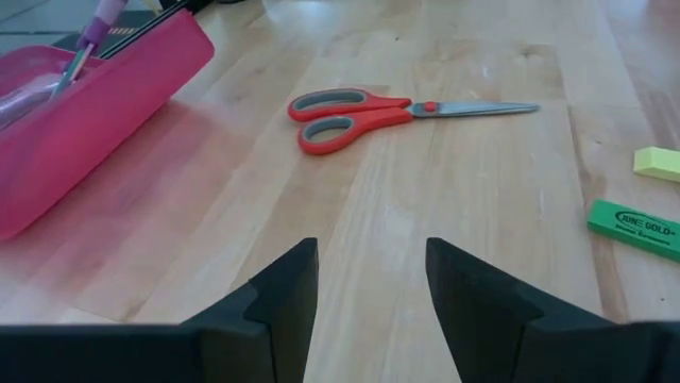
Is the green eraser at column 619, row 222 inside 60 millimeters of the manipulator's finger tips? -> nope
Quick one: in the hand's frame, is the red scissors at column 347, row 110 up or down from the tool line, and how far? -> 24 millimeters up
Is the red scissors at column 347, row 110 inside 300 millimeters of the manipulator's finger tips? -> yep
